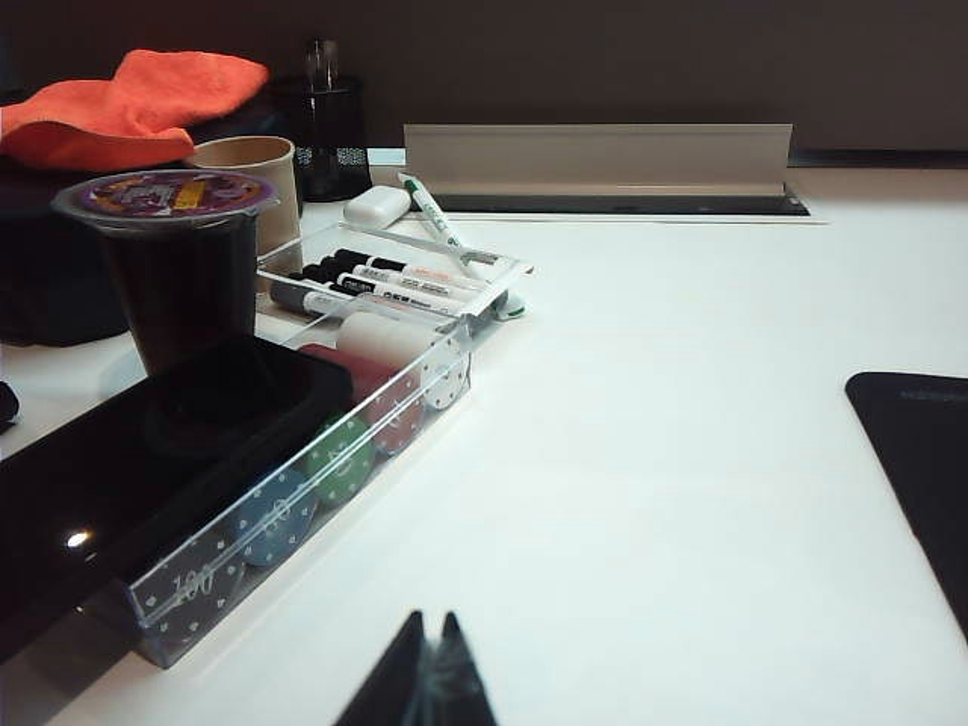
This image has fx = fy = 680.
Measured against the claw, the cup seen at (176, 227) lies left.
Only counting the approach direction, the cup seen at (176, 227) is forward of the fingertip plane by 211 mm.
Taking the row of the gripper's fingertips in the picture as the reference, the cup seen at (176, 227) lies above it.
